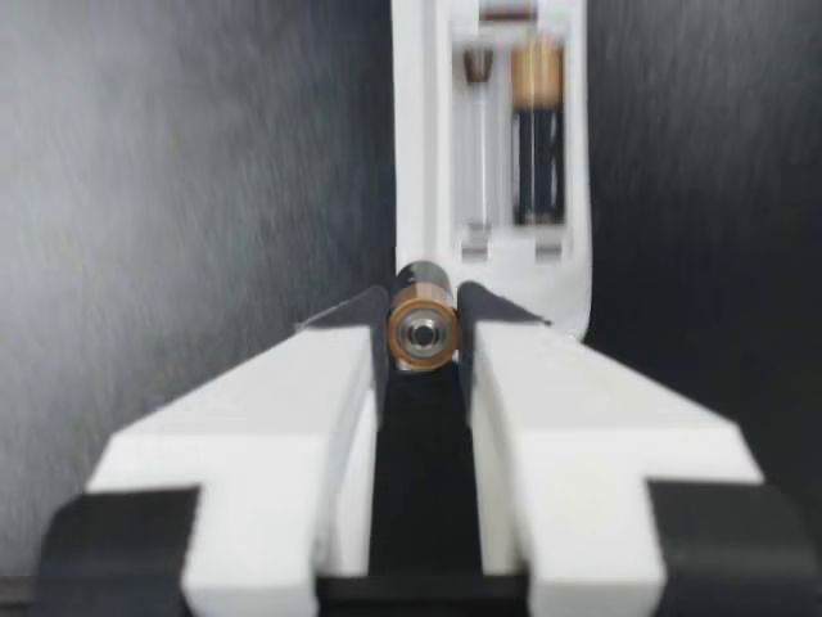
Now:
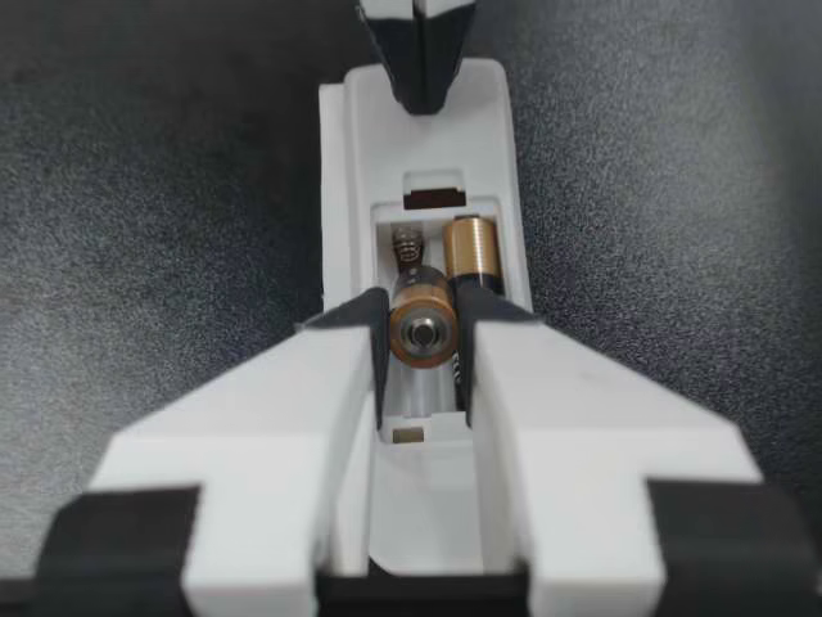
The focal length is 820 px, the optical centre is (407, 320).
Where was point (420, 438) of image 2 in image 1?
[484, 249]
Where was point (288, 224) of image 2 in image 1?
[361, 20]
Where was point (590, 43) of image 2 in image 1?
out of view
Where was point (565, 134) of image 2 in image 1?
out of view
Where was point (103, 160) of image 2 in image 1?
out of view
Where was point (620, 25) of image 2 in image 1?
out of view
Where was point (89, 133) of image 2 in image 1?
out of view
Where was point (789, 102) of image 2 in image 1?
out of view
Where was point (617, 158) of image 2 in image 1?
out of view
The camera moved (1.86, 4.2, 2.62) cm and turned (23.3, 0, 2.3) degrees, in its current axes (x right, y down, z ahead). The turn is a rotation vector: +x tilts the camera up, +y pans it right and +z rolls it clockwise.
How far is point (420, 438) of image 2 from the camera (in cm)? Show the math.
Same point in image 1: (484, 249)
Lens distortion: small
Without the rotation = (484, 249) rotated by (-23.3, 0, -2.3) degrees = (492, 589)
Disparity in y = 589 - 438 = 151 px
Pixels from centre = 589 - 320 = 269 px
Depth = (focal length · move down - pixels from centre · move ahead) / disparity = (820 · 4.2 - 269 · 2.62) / 151 = (3444 - 704.78) / 151 = 2739.22 / 151 = 18.1 cm
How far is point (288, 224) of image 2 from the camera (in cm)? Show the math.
Same point in image 1: (361, 20)
Lens distortion: small
Without the rotation = (361, 20) rotated by (-23.3, 0, -2.3) degrees = (359, 368)
Disparity in y = 368 - 224 = 144 px
Pixels from centre = 368 - 320 = 48 px
Depth = (focal length · move down - pixels from centre · move ahead) / disparity = (820 · 4.2 - 48 · 2.62) / 144 = (3444 - 125.76) / 144 = 3318.24 / 144 = 23.0 cm
